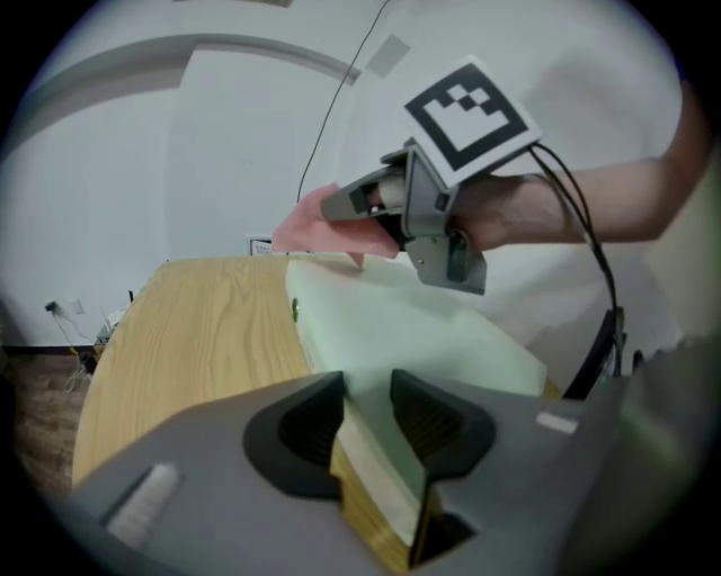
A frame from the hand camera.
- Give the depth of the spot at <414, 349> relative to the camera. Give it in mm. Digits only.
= 127
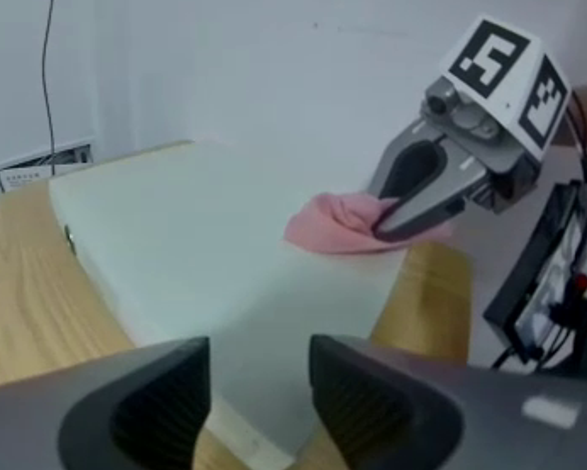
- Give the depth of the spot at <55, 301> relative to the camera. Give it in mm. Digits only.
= 168
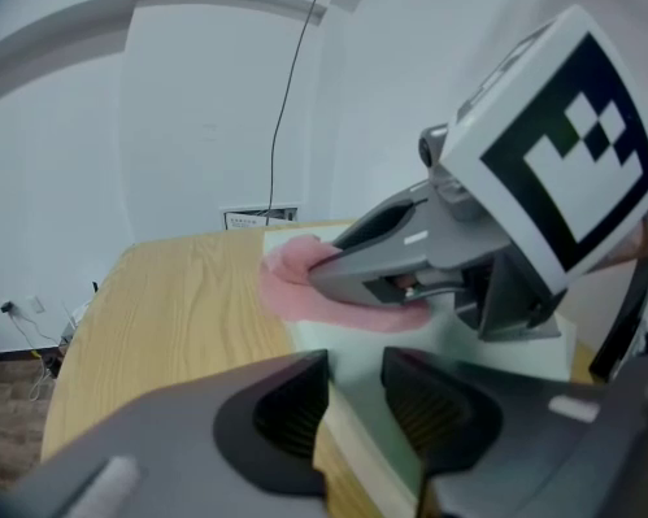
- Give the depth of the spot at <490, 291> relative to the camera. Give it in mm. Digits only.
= 71
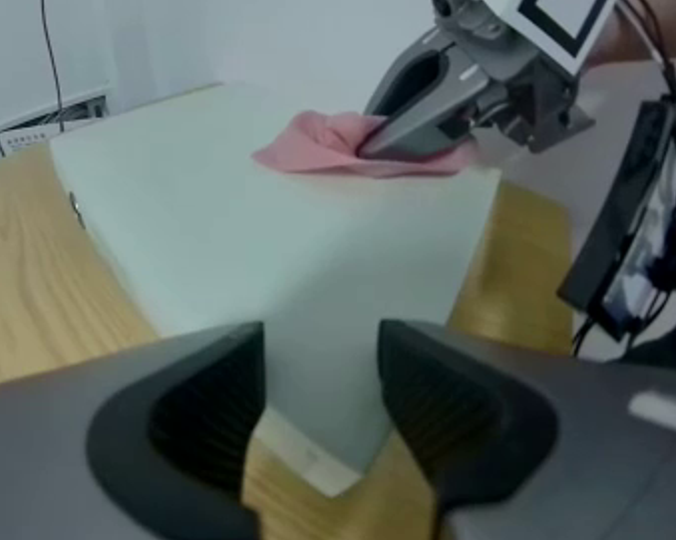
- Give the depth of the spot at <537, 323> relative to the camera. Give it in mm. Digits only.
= 208
